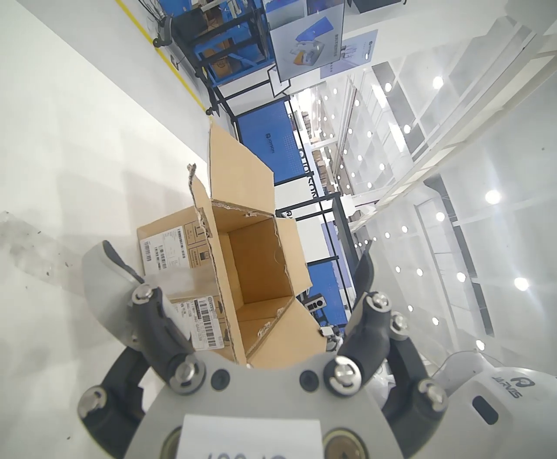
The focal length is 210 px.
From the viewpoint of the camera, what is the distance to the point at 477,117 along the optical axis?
9.859 ft

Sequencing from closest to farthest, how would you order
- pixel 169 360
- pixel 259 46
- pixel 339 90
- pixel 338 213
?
pixel 169 360
pixel 338 213
pixel 259 46
pixel 339 90

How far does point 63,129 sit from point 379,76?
5732mm

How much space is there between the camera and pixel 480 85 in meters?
2.824

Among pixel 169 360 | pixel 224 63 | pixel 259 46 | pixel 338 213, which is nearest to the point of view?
pixel 169 360

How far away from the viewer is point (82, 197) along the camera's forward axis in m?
0.272

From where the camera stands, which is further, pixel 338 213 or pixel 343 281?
pixel 343 281

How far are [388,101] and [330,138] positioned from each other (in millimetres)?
1587

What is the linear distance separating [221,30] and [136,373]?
294.7 cm

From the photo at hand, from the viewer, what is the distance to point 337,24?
6.779 feet

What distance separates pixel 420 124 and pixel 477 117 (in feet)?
3.768

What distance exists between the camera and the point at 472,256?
3.825m

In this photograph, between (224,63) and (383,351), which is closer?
(383,351)

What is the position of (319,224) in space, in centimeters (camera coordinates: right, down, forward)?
(82.6, -14.2, 322.3)

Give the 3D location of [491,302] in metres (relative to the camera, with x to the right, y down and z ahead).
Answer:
(4.177, 1.279, 3.539)

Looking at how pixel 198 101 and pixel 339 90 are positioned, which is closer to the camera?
pixel 198 101

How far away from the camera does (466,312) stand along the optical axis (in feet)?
13.554

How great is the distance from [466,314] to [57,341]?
20.294 feet

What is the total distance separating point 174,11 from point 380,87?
4198 millimetres

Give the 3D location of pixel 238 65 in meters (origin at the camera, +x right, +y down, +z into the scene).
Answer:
(-0.382, -2.296, 2.761)

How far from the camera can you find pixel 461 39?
2.745 meters

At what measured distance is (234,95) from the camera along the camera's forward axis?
310.3cm

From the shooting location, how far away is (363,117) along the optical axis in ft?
16.723
